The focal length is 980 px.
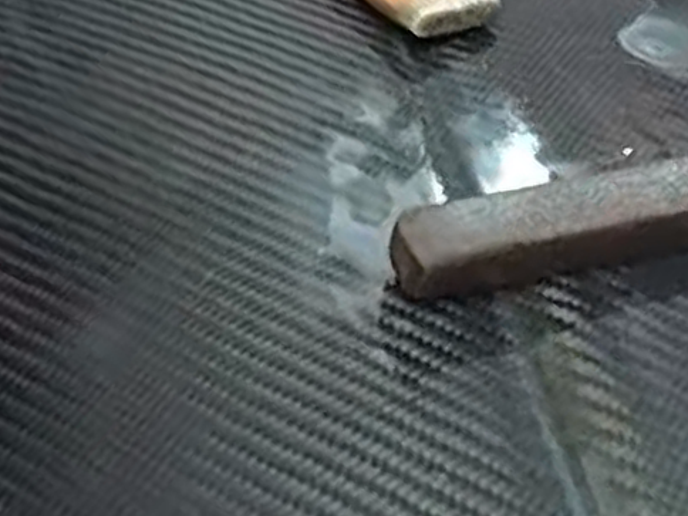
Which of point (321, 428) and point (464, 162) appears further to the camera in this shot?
point (321, 428)

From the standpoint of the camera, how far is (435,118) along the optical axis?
305mm

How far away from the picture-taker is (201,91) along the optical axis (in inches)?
15.89

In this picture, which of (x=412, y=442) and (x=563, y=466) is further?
(x=412, y=442)

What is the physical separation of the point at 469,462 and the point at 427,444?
0.052 ft

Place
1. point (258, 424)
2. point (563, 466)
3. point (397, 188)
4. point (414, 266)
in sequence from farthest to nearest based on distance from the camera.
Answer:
point (258, 424), point (397, 188), point (414, 266), point (563, 466)

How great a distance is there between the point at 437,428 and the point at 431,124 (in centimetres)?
10.3

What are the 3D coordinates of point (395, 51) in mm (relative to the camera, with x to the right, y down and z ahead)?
(18, -70, 330)

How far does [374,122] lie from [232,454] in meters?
0.13

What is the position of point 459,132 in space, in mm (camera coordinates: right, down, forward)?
(36, -39, 300)

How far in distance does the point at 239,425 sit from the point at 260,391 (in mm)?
14

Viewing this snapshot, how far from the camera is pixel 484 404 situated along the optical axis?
326 mm

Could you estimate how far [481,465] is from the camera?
0.32 m

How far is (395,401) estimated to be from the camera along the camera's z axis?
0.34 m

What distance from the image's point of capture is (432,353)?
338 millimetres

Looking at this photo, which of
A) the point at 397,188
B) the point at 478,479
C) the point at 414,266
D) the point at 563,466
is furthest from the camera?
the point at 478,479

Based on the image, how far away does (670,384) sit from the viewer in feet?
1.16

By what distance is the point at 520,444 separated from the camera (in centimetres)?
31.7

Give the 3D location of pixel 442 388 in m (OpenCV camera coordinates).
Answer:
(0.034, 0.045, 0.334)

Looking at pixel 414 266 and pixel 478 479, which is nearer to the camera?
pixel 414 266

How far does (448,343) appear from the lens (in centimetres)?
33.8

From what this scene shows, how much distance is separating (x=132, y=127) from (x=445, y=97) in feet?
0.53

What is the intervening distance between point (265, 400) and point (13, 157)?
0.520 ft
